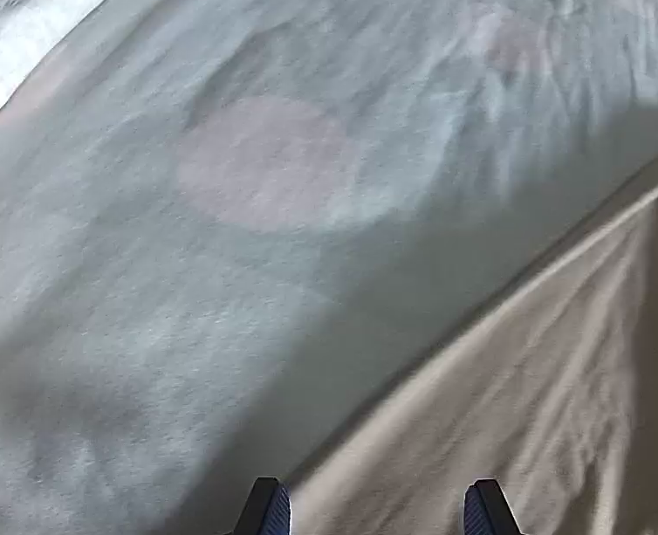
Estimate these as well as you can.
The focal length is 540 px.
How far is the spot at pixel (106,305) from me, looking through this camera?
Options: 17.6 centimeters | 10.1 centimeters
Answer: 17.6 centimeters
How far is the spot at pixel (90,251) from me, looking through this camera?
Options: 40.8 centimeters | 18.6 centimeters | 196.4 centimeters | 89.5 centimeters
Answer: 18.6 centimeters
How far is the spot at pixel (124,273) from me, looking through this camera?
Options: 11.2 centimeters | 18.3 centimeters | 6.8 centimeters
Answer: 18.3 centimeters
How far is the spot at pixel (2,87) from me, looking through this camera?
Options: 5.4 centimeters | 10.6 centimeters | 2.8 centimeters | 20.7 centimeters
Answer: 20.7 centimeters
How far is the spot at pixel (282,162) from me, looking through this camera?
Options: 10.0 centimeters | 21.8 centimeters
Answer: 21.8 centimeters
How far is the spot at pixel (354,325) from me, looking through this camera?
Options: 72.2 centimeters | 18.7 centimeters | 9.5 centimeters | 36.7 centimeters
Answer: 18.7 centimeters
